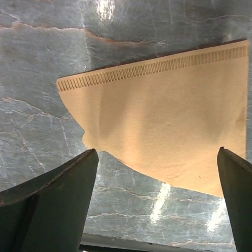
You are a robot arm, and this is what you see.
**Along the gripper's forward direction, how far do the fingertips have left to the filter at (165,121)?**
18 mm.

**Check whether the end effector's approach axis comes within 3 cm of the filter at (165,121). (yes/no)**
Yes.

